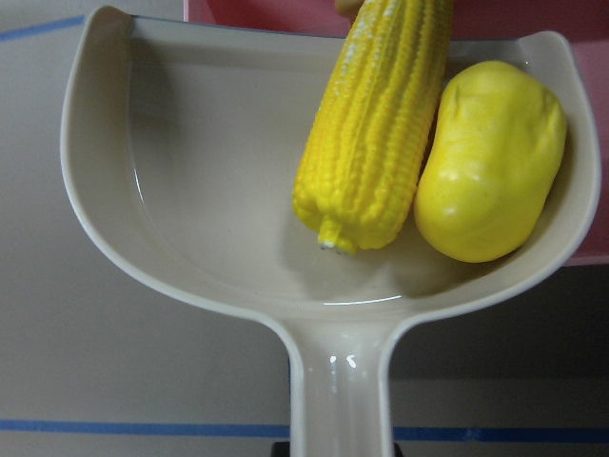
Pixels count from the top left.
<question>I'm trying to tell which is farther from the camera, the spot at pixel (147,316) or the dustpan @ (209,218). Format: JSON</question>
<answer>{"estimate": "spot at pixel (147,316)"}</answer>
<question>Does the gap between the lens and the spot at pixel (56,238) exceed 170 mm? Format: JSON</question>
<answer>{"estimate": true}</answer>
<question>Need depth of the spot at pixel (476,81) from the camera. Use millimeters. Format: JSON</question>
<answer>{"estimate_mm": 193}</answer>
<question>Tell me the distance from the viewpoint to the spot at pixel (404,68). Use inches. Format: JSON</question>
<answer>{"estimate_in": 7.7}</answer>
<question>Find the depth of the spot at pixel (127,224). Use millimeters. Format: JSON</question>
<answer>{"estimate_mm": 193}</answer>
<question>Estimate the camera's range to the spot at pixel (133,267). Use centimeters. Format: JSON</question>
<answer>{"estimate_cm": 16.3}</answer>
